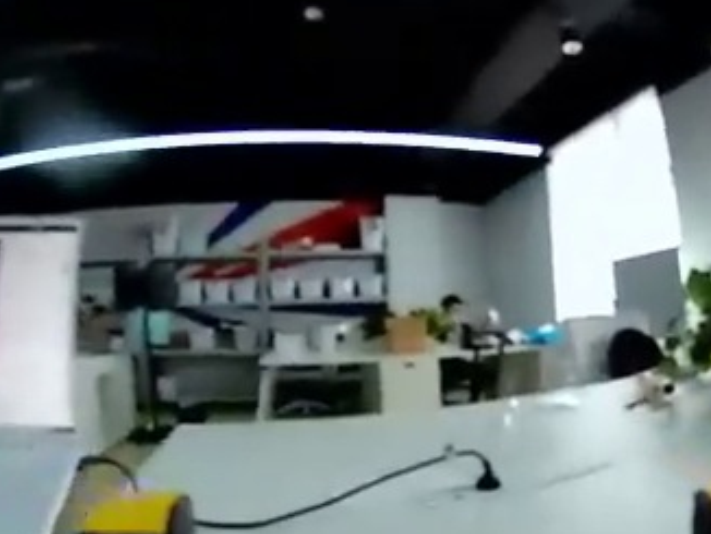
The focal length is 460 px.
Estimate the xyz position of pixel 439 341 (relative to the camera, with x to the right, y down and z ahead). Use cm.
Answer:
(59.2, 52.7, 317.4)

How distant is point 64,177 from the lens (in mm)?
4612

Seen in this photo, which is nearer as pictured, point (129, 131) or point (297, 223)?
point (129, 131)

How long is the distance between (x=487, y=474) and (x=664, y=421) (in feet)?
1.510

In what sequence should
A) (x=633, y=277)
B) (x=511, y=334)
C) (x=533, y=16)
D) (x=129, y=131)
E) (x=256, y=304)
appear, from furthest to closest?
(x=256, y=304)
(x=129, y=131)
(x=511, y=334)
(x=633, y=277)
(x=533, y=16)

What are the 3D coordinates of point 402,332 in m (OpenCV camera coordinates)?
(0.311, 0.437, 3.026)

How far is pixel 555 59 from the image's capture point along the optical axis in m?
2.798

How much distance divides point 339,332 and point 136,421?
2.159 m

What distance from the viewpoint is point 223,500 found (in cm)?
55.6

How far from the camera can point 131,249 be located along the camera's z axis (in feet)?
16.445

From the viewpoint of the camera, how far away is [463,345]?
3073 mm

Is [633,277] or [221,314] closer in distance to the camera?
[633,277]

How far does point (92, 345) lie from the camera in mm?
4304

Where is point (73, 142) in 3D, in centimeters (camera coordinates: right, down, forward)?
(-286.4, -123.6, 378.1)

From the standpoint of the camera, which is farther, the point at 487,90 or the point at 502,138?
the point at 502,138

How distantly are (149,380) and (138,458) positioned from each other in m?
0.863

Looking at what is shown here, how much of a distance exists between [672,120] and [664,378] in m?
2.426

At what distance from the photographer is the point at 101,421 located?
296.2 centimetres

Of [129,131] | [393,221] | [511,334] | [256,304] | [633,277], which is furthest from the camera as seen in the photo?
[393,221]

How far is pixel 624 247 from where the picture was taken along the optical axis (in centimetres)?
311.0

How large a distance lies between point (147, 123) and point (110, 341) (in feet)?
7.412

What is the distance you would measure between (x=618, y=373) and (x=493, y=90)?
8.524 ft

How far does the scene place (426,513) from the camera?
49.0 cm
